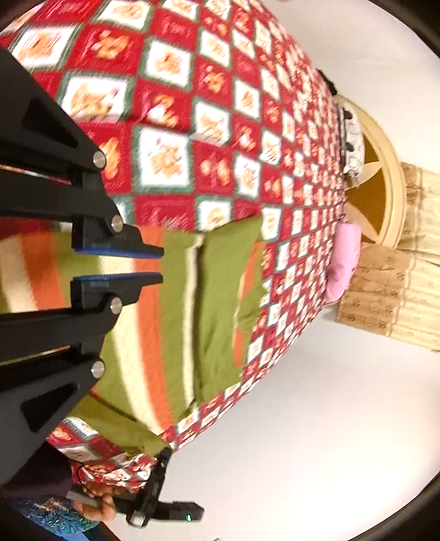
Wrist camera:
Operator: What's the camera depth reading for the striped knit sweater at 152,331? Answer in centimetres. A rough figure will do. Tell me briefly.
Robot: 27 centimetres.
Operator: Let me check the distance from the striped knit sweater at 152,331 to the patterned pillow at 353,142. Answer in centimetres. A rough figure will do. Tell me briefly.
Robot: Just about 154 centimetres.
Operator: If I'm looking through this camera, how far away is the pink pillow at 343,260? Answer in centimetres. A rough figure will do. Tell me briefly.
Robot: Roughly 109 centimetres from the viewpoint.
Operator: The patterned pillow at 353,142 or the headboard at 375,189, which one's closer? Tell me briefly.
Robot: Closer: the patterned pillow
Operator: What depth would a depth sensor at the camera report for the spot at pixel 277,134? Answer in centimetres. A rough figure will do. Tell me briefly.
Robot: The spot at pixel 277,134 sits about 41 centimetres away.
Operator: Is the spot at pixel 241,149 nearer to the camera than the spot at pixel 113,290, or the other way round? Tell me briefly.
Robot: The spot at pixel 113,290, I think.
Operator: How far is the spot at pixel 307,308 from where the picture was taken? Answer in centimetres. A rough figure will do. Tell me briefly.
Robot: Approximately 95 centimetres.
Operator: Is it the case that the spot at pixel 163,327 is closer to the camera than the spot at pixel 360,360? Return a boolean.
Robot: true
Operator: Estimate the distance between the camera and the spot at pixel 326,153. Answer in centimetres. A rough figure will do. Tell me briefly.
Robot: 75 centimetres, roughly.
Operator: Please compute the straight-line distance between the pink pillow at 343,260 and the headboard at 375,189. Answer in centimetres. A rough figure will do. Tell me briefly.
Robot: Somewhere around 74 centimetres.
